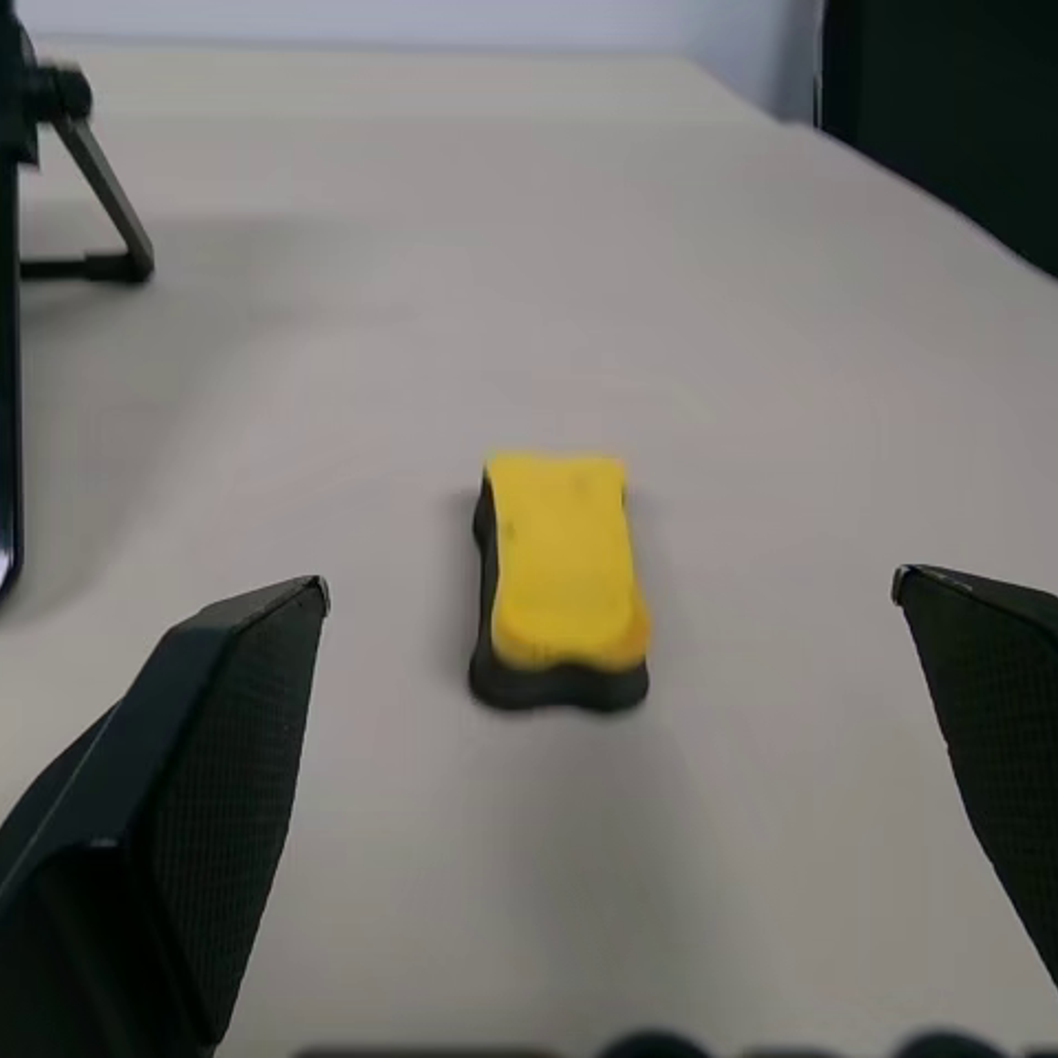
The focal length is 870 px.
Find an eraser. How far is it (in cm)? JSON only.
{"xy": [558, 578], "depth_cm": 19.4}
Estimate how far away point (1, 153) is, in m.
0.221
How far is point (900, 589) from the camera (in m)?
0.104
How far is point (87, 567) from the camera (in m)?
0.208
